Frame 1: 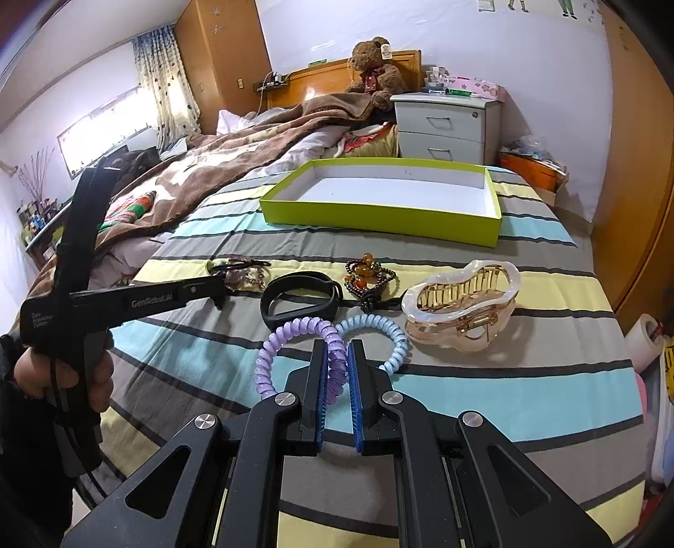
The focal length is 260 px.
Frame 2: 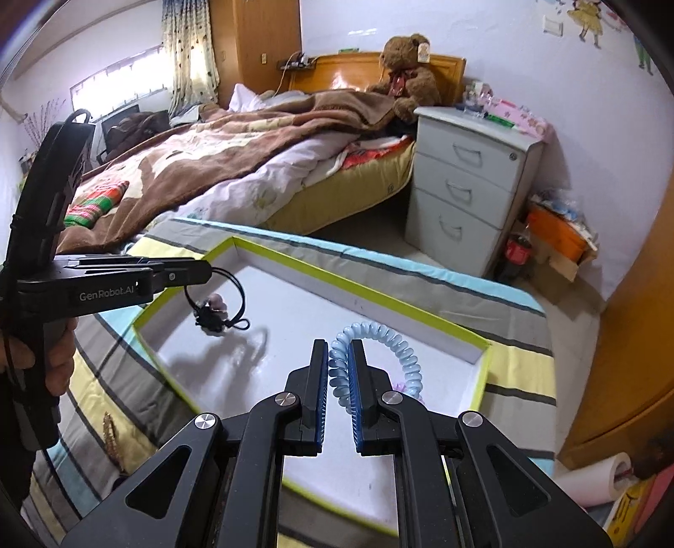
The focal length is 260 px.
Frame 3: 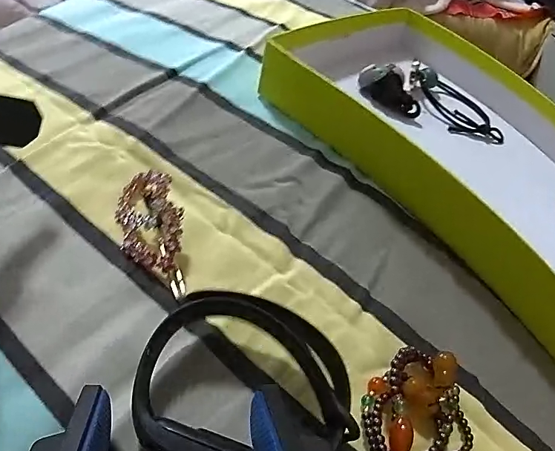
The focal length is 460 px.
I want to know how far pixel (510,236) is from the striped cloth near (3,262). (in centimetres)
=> Roughly 19.6cm.
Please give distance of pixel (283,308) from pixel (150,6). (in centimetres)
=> approx 26.2cm
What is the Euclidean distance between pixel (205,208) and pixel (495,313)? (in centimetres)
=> approx 13.1cm
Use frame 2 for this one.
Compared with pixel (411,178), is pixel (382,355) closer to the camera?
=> yes
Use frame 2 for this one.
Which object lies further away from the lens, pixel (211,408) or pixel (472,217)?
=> The more distant is pixel (472,217).
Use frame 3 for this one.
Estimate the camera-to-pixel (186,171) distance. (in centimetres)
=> Depth: 19.5cm.
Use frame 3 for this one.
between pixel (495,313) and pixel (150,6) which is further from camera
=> Pixel (150,6).
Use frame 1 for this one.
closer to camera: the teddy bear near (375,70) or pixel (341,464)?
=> It's pixel (341,464).
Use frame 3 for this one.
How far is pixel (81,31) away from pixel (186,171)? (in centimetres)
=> Roughly 16.2cm.
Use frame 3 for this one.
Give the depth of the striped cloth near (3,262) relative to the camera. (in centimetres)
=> Somewhere near 15.0cm.
